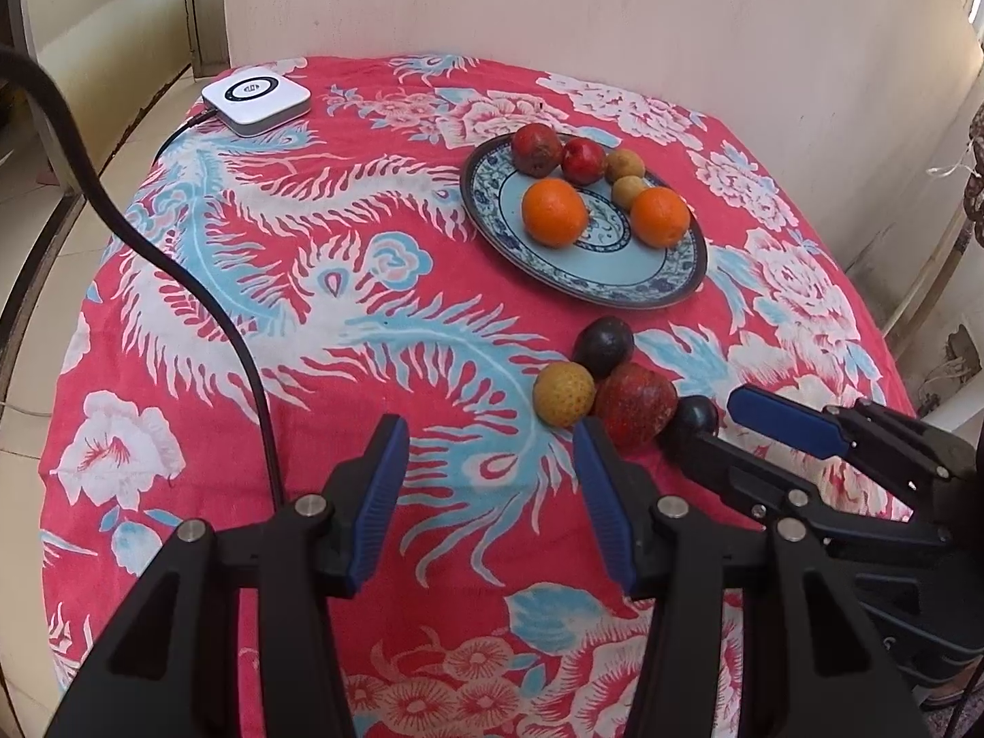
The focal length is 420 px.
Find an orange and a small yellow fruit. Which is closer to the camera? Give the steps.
Orange: at (552, 210), depth ≈ 18.9 cm
Small yellow fruit: at (564, 392), depth ≈ 14.4 cm
Compare the depths: 14.4 < 18.9
Closer to the camera: small yellow fruit
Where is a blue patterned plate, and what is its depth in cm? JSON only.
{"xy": [613, 269], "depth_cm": 21.0}
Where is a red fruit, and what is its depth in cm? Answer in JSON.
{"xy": [537, 146], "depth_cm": 22.1}
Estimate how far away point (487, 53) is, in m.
0.339
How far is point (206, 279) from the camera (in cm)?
16.2
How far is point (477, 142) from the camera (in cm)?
25.2
